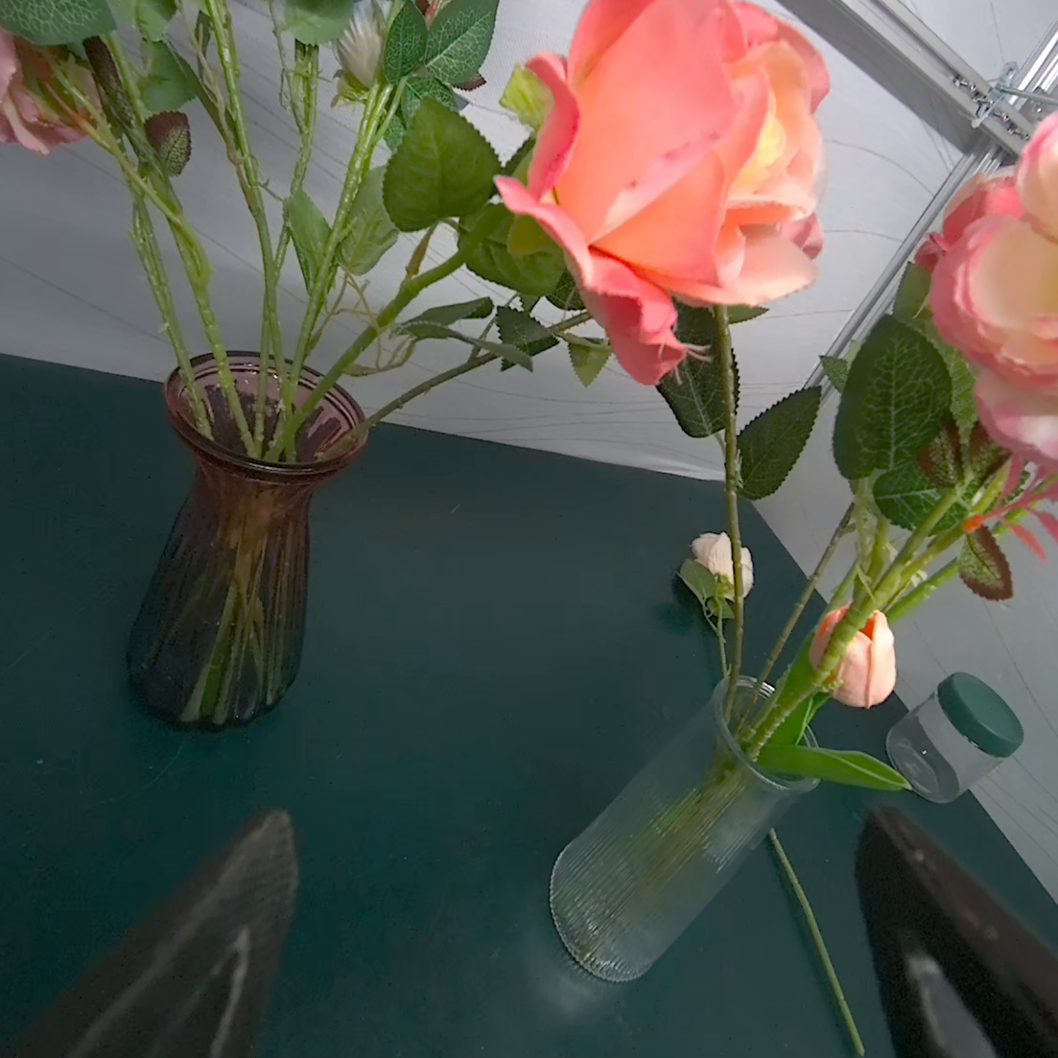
Input: dist the stem at (834, 987) to the dark vase at (221, 623)?
Output: Roughly 49.7 centimetres in a straight line.
Input: Could you tell me how long the green-lidded jar at (956, 735) is in the real world?
Output: 12.6 centimetres, roughly.
Input: Which one is more in the foreground, the stem at (834, 987) or the green-lidded jar at (956, 735)?
Output: Going with the stem.
Input: the depth at the dark vase at (221, 623)?
Output: Its depth is about 38.0 centimetres.
